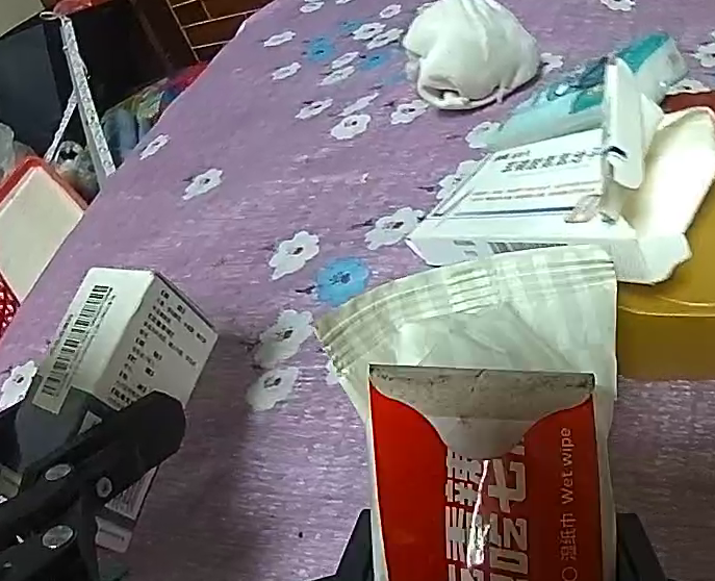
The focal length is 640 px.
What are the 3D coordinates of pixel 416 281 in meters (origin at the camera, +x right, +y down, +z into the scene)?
(0.012, -0.002, 0.133)

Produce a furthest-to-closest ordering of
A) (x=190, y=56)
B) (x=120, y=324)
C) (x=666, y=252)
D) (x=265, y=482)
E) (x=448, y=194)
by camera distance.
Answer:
(x=190, y=56) → (x=448, y=194) → (x=265, y=482) → (x=120, y=324) → (x=666, y=252)

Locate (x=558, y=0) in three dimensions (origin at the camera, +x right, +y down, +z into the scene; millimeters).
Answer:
(121, -192, 371)

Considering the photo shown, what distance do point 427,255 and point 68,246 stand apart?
24.9 cm

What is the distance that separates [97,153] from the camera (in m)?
0.971

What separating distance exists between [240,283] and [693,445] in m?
0.193

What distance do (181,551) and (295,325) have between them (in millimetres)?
94

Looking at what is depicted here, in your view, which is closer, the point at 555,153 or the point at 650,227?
the point at 650,227

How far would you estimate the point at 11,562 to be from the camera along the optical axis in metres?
0.105

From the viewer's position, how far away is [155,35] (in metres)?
1.261

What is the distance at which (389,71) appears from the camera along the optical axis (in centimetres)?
36.9

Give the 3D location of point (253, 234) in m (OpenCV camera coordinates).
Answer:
(-0.049, -0.026, 0.298)

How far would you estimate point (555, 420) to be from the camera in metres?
0.103

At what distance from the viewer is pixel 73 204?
34.09 inches

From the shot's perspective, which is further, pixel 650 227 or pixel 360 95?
pixel 360 95

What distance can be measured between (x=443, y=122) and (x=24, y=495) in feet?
0.820

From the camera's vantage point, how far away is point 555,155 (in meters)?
0.202

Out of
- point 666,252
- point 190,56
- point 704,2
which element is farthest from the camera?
point 190,56

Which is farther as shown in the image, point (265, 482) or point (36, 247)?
point (36, 247)

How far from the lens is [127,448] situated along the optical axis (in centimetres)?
15.8

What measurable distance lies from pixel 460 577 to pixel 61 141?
3.591ft

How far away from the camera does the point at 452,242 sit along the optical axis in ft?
0.695

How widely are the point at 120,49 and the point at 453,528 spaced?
4.387 feet
